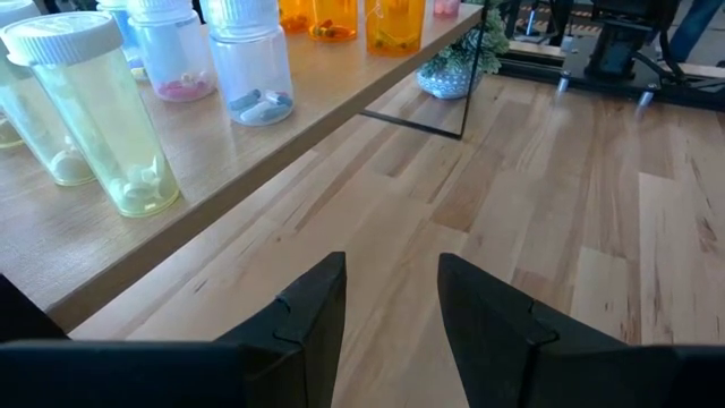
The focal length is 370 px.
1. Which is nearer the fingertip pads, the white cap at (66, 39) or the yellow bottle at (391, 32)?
the white cap
